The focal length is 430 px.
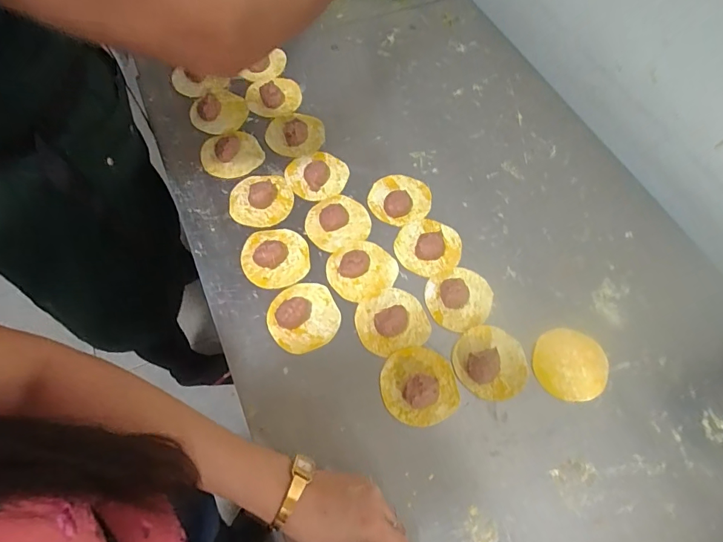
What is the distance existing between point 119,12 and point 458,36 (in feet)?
1.875

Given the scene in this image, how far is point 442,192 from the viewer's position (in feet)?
1.963

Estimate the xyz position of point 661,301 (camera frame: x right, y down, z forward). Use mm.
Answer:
(363, 37, 526)

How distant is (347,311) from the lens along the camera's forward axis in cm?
51.1

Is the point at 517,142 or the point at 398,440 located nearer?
the point at 398,440

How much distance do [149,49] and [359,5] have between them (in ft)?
1.627

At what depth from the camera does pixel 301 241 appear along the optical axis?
1.808 feet

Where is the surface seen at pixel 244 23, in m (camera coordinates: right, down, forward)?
(-0.095, -0.201, 0.353)

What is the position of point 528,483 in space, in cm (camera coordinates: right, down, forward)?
(16.6, 21.1, 43.1)

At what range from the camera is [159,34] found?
0.358m

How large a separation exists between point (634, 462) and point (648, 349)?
0.128m

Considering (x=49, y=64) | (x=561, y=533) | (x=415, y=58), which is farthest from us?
(x=415, y=58)

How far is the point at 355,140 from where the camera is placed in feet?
2.068

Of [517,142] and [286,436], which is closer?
[286,436]

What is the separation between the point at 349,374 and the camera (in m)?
0.472

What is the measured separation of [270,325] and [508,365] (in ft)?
0.890

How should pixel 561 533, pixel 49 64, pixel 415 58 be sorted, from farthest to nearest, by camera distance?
pixel 415 58, pixel 49 64, pixel 561 533

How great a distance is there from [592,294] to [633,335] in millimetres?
62

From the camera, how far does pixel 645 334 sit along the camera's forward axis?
0.505 meters

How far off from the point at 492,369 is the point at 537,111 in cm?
41.8

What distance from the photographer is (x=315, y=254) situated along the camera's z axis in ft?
1.782

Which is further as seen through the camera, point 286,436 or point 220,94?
point 220,94

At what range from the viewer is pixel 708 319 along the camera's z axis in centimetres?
51.6
